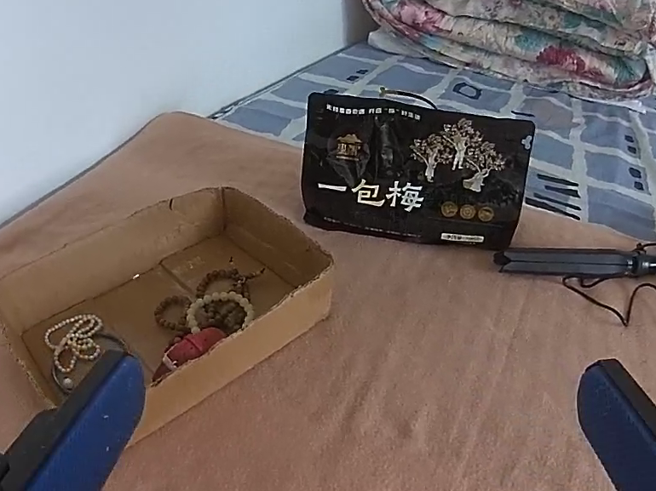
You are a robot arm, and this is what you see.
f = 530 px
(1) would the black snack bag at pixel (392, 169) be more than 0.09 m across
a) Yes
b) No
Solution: a
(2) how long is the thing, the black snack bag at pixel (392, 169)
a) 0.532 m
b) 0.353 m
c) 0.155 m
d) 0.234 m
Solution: d
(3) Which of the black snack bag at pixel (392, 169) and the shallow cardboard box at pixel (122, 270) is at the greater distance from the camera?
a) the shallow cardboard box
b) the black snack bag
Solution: b
